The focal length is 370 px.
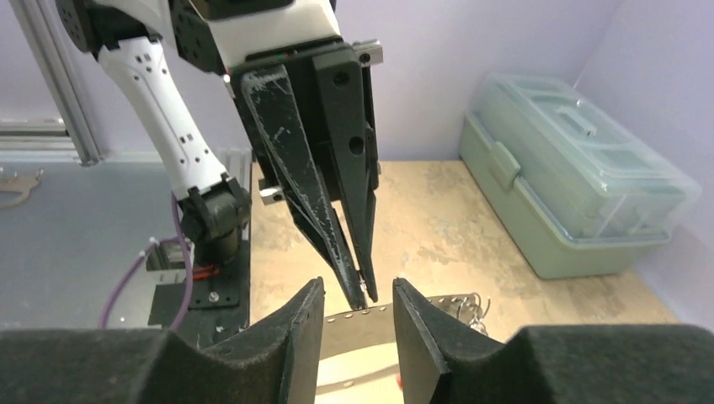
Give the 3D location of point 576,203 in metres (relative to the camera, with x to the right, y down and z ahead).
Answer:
(0.325, -0.006, 0.555)

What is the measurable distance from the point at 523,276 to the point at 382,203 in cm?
29.4

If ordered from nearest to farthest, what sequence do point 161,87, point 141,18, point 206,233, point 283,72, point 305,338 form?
point 305,338, point 283,72, point 141,18, point 161,87, point 206,233

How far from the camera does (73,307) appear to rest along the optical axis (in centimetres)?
48.7

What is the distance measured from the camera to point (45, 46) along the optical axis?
1.857ft

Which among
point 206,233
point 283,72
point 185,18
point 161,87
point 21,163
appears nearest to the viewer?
point 283,72

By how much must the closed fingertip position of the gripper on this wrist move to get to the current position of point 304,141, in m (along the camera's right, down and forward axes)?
(-0.027, -0.058, 0.029)

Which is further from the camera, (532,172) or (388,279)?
(532,172)

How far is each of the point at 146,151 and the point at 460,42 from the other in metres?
0.68

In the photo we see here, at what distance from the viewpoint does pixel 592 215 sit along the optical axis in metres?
0.54

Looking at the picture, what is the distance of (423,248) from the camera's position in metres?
0.66

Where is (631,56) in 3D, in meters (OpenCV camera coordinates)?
(0.535, -0.301, 0.721)

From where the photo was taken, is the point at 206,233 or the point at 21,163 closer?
the point at 206,233

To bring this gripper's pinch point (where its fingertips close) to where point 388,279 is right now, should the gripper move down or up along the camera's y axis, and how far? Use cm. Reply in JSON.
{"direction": "down", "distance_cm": 9.3}

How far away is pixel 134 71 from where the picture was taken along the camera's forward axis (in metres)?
0.42

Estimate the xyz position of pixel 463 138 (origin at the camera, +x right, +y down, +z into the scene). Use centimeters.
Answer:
(23.9, -16.5, 87.6)

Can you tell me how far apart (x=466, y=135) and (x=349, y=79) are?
0.73 m

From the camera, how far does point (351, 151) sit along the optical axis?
18.7 cm

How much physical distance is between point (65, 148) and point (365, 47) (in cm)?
80.8

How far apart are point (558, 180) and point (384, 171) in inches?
14.18

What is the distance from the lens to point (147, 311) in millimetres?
497

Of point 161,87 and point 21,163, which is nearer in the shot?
point 161,87

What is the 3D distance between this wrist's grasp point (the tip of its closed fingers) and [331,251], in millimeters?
43

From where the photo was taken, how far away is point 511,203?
2.274ft

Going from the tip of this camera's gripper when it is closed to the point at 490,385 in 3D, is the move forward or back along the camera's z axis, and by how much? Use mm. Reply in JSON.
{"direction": "back", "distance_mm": 101}

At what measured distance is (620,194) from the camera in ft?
1.68

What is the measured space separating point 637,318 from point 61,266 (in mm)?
919
